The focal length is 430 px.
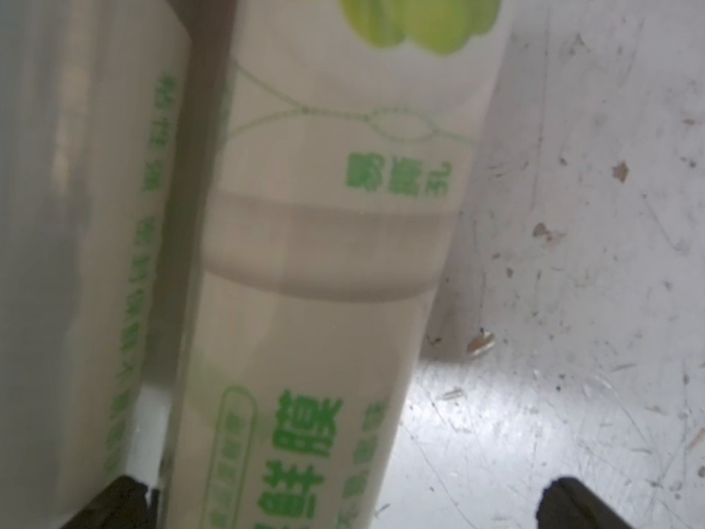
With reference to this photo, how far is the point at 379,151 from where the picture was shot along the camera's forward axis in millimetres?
64

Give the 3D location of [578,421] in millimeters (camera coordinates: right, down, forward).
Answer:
(67, 44, 129)

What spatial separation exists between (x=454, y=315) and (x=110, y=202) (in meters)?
0.087

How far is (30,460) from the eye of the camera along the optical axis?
8.1cm

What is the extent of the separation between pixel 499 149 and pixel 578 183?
0.023 metres

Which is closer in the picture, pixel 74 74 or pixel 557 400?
pixel 74 74

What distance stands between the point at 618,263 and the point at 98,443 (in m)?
0.132

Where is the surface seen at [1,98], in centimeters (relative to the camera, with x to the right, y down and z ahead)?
(-5.0, -2.2, 6.0)

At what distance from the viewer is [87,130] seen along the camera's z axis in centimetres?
6.6

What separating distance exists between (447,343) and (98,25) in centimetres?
10.2

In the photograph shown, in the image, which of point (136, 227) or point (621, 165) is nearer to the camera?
point (136, 227)

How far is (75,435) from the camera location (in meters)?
0.083

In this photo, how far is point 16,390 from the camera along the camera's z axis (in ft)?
0.250

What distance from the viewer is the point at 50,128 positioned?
6.4 cm

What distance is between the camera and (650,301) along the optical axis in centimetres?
12.0

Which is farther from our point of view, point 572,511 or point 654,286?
point 654,286

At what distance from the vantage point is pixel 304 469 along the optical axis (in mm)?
73
